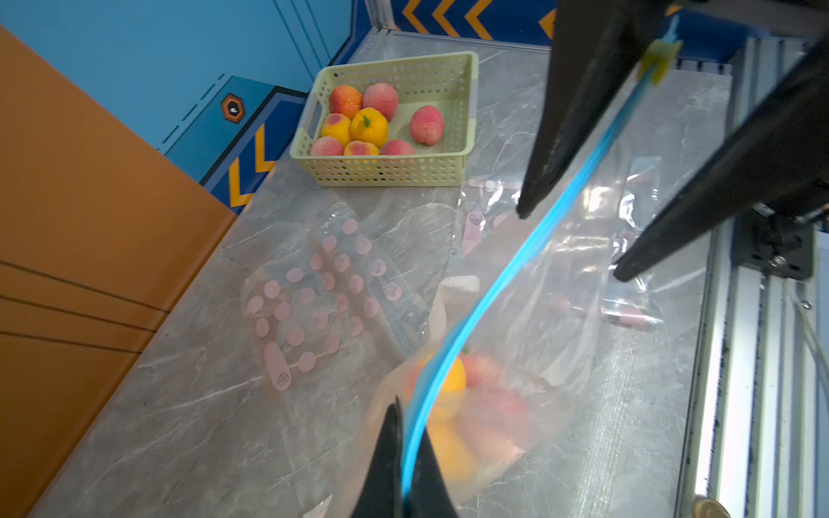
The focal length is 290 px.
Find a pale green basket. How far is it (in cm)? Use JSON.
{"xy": [435, 80], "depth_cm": 53.6}
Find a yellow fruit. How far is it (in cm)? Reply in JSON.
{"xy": [369, 124], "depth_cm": 50.0}
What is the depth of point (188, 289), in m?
0.51
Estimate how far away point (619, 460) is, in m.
0.31
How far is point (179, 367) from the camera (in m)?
0.45
